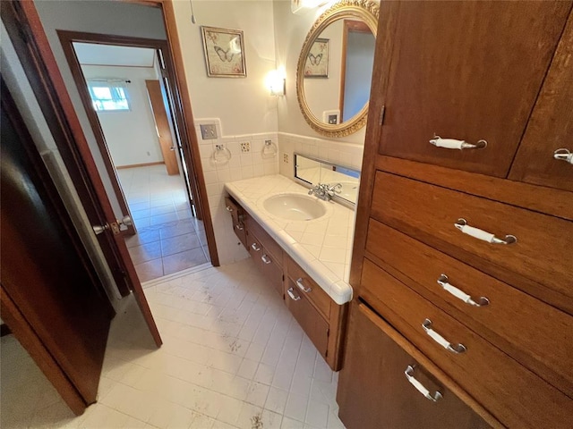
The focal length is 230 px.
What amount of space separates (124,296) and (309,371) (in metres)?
1.61

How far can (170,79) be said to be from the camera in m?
2.08

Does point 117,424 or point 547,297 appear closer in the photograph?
point 547,297

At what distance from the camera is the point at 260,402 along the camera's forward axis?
1193mm

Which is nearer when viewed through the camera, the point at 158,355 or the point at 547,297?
the point at 547,297

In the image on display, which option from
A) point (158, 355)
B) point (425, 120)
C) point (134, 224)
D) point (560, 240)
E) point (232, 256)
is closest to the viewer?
point (560, 240)

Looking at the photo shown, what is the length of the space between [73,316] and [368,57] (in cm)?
198

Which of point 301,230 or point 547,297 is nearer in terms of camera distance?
point 547,297

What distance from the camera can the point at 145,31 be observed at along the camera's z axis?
7.48 feet

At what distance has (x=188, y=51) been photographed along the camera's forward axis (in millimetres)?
1498

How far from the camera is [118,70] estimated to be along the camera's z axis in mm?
5195

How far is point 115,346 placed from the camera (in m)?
1.52

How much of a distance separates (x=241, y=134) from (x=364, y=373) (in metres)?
1.68

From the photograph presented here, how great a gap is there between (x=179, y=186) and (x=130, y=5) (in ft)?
9.21

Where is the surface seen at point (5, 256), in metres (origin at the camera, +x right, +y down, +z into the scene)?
(-1.02, 0.15, 0.85)

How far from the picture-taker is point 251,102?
1.79 meters

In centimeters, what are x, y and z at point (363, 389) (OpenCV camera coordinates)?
(29, 65, 87)

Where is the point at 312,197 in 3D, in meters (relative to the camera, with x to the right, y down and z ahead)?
(0.17, -0.11, 1.57)

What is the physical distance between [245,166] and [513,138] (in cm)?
174

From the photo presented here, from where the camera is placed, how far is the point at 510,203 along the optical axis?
384mm

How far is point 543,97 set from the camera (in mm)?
323

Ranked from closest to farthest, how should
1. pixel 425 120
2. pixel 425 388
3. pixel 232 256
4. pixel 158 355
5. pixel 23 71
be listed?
pixel 425 120 < pixel 425 388 < pixel 23 71 < pixel 158 355 < pixel 232 256

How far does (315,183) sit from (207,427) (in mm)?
1438
